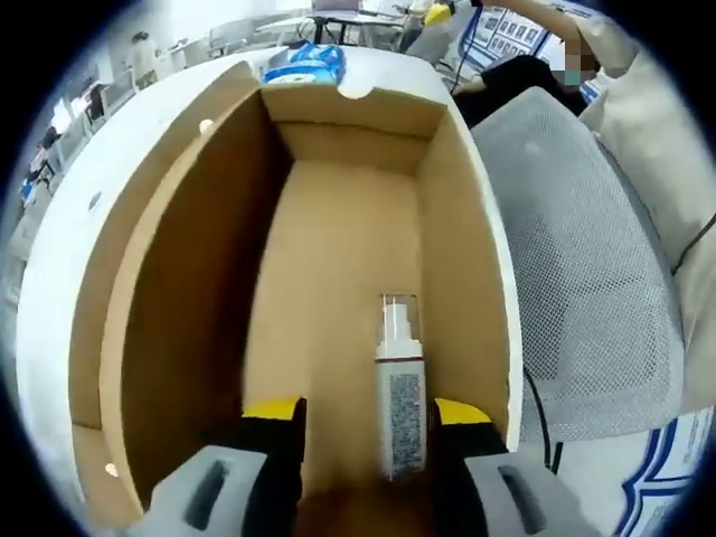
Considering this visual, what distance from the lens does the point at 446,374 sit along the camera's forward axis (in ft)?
0.409

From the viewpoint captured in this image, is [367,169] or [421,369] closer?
[421,369]

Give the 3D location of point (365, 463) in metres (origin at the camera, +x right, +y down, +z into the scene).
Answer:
(-0.003, 0.117, 0.128)

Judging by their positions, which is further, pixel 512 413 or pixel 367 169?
pixel 367 169

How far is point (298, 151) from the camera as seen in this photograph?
0.621ft

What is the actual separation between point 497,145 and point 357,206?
0.836ft

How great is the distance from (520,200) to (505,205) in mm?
25

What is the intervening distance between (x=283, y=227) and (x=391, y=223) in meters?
0.089

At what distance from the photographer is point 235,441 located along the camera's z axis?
6.2 cm

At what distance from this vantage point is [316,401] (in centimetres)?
13.9

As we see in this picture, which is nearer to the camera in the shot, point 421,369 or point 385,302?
point 421,369

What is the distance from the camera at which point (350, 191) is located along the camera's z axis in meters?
0.198

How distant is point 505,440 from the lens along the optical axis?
0.216 ft

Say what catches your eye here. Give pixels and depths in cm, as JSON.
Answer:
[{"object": "open shoe box", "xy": [335, 224], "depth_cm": 18.3}, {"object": "spray bottle", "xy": [399, 393], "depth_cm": 12.3}]

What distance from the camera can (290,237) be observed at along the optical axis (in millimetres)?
173

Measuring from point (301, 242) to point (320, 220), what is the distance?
25 millimetres

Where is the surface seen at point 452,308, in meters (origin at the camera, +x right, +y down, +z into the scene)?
(0.048, 0.010, 0.129)

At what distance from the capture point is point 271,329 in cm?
14.9
